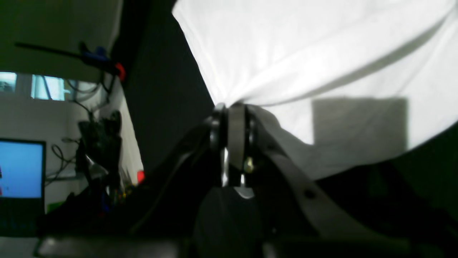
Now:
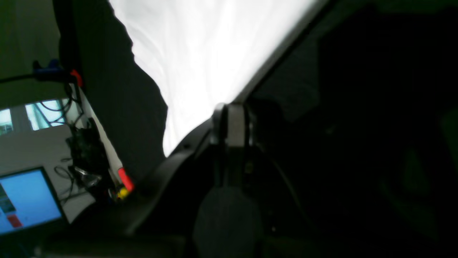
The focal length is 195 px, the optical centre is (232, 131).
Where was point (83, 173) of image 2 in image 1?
[93, 163]
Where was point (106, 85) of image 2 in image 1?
[160, 92]
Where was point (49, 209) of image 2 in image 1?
[34, 186]
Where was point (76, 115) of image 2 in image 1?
[100, 102]
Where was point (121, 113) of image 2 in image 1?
[168, 121]
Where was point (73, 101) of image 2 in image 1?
[102, 89]
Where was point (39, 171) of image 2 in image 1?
[40, 146]
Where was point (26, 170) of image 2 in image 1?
[27, 141]
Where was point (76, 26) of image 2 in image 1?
[145, 31]
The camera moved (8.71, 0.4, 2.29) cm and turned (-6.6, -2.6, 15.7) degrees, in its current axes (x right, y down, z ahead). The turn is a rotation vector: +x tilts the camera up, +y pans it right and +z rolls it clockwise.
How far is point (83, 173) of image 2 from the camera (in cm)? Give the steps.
Match in image 1: (93, 163)
Lens distortion: small
With the camera's turn undone = (93, 163) rotated by (6.6, 2.6, -15.7) degrees = (119, 173)
Parallax in x = 119 - 83 = 36 px
Pixels from centre = 119 - 232 = -113 px
Depth = (focal length * move right - pixels from centre * move ahead) / parallax = (195 * 8.71 - (-113) * 2.29) / 36 = (1698.45 - (-258.77)) / 36 = 1957.22 / 36 = 54.4 cm
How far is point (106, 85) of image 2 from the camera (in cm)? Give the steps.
Match in image 1: (160, 92)
Lens distortion: small
With the camera's turn undone = (160, 92) rotated by (6.6, 2.6, -15.7) degrees = (157, 89)
Parallax in x = 157 - 106 = 51 px
Pixels from centre = 157 - 232 = -75 px
Depth = (focal length * move right - pixels from centre * move ahead) / parallax = (195 * 8.71 - (-75) * 2.29) / 51 = (1698.45 - (-171.75)) / 51 = 1870.2 / 51 = 36.7 cm
